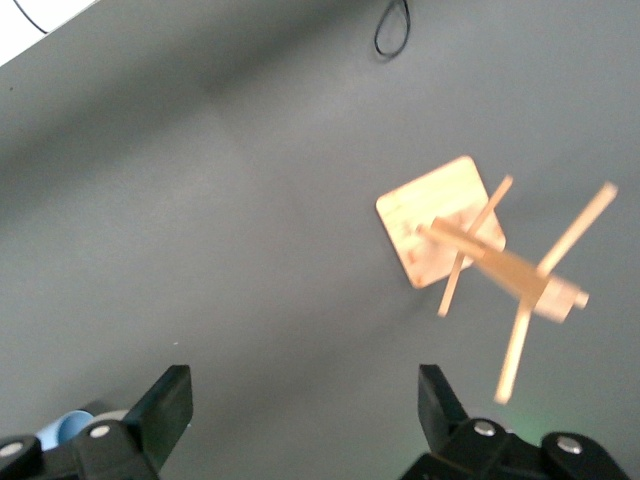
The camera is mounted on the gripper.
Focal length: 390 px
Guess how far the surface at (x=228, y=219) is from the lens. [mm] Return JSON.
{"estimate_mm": 619}
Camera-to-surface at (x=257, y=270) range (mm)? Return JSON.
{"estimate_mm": 636}
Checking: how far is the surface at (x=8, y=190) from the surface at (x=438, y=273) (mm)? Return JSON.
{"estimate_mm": 704}
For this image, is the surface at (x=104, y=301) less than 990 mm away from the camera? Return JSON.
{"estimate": true}
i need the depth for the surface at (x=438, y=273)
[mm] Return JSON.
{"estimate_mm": 623}
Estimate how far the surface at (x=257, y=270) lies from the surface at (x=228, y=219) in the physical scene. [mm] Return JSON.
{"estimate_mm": 95}
